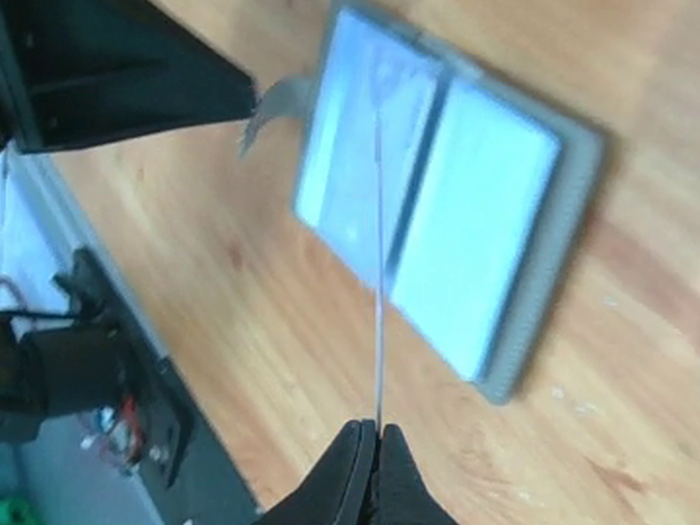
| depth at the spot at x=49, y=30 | 0.305 m |
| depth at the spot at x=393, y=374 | 0.362 m |
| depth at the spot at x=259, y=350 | 0.457 m |
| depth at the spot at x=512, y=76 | 0.290 m |
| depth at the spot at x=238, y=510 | 0.500 m |
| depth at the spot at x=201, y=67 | 0.321 m |
